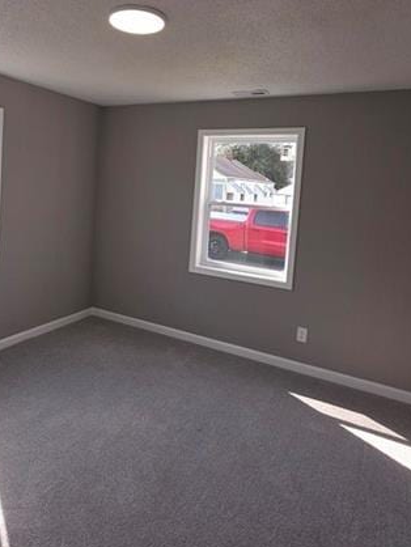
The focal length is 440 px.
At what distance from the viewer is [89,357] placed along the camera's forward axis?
398cm

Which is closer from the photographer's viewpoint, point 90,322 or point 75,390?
point 75,390

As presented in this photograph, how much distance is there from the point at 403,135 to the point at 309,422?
87.7 inches

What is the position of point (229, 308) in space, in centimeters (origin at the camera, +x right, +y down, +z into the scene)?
(21, 30, 436)

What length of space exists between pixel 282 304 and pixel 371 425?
1169 mm

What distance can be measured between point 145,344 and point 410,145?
9.37 feet

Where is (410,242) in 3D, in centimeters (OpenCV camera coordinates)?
(155, -27, 361)

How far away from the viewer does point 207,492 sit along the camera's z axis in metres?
2.50

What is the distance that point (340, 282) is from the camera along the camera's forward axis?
3.89 metres

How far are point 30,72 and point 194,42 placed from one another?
1.59m

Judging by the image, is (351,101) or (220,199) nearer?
(351,101)

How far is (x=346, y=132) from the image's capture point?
366cm

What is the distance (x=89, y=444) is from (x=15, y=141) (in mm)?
2526

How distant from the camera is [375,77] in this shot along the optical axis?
10.3ft

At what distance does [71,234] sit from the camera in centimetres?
458

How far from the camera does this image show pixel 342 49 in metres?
2.52

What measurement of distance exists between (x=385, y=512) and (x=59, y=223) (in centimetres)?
344

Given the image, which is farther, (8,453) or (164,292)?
(164,292)

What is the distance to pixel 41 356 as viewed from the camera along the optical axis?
389cm

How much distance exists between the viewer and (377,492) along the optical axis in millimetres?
2670

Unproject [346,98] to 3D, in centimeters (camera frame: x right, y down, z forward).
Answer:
(114, -144, 362)

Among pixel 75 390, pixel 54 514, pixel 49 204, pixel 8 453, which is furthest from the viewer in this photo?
pixel 49 204

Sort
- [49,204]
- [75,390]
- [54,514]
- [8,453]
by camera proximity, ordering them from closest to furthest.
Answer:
[54,514], [8,453], [75,390], [49,204]
